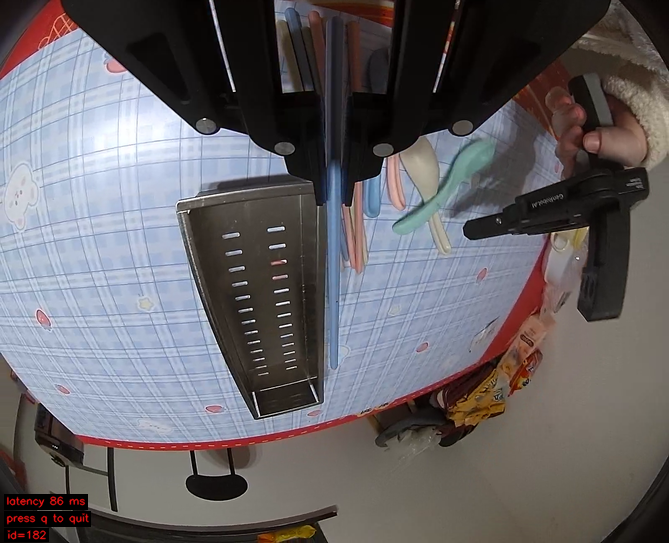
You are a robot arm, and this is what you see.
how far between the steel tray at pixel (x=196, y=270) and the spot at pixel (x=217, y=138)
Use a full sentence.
As the crow flies, the steel tray at pixel (x=196, y=270) to the spot at pixel (x=217, y=138) is 3.6 inches.
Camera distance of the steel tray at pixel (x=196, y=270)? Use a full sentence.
In camera coordinates, the steel tray at pixel (x=196, y=270) has a depth of 6.0 inches.
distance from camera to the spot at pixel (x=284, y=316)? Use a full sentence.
From the lens, the spot at pixel (x=284, y=316) is about 10.1 inches away.
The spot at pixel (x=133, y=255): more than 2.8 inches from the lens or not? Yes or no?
Yes.
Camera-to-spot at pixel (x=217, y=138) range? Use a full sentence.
Along the camera's viewing axis, the spot at pixel (x=217, y=138) is 5.9 inches out.
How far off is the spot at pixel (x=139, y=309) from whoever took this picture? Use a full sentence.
By my estimate, the spot at pixel (x=139, y=309) is 7.4 inches from the camera.
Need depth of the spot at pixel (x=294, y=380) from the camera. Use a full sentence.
The camera sees the spot at pixel (x=294, y=380) at a depth of 12.8 inches.
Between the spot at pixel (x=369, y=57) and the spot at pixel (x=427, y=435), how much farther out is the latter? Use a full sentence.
Depth-wise, the spot at pixel (x=427, y=435) exceeds the spot at pixel (x=369, y=57) by 28.0 inches.
